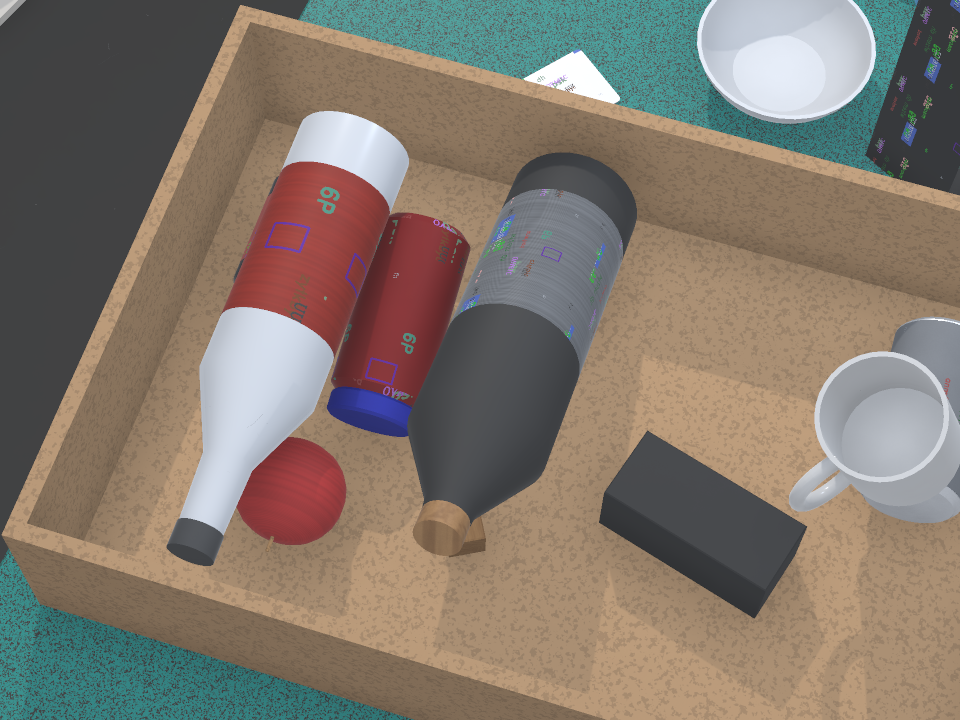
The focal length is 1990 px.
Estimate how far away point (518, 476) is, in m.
1.18
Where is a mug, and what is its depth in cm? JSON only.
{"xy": [882, 434], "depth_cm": 125.2}
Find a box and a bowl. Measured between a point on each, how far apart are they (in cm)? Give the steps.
Box: pixel (701, 524), depth ~ 124.3 cm
Bowl: pixel (786, 55), depth ~ 146.5 cm
Difference across the image ~ 33.8 cm
Depth difference = 146.5 - 124.3 = 22.2 cm
Total distance = sqrt(difference across the image**2 + depth difference**2) = sqrt(33.8**2 + 22.2**2) = 40.4 cm
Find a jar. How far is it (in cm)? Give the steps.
Pixel: (398, 323)
Edges: (359, 427), (437, 219)
Size in pixels = sqrt((437 - 359)**2 + (427 - 219)**2) = 222 px
Actual size ~ 14.5 cm
Depth = focal length * actual size / size in pixels = 1990 * 14.5 / 222 = 130.0 cm
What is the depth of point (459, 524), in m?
1.14
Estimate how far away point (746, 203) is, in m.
1.34
